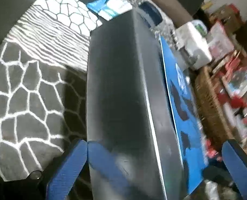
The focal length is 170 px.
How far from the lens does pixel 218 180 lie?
0.16m

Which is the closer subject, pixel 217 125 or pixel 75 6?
pixel 75 6

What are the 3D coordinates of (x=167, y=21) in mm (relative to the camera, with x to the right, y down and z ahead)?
(191, -367, 687)

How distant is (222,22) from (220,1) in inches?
17.59

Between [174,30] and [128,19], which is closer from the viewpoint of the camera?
[128,19]

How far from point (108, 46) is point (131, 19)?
34mm

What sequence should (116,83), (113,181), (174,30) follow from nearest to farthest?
(113,181) → (116,83) → (174,30)

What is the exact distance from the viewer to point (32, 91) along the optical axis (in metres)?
0.16

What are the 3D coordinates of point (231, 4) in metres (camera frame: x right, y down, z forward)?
(1.491, -1.404, 1.720)

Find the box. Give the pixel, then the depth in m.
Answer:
(130, 108), 0.117 m

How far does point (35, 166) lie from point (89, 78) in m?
0.10

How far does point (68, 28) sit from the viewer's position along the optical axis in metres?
0.23

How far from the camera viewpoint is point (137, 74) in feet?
0.40

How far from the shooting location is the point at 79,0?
28.1 centimetres

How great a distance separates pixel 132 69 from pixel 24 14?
7.26 inches

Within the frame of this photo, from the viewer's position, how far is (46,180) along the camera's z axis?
0.235ft

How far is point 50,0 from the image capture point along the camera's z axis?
225 mm

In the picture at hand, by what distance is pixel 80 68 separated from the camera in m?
0.23
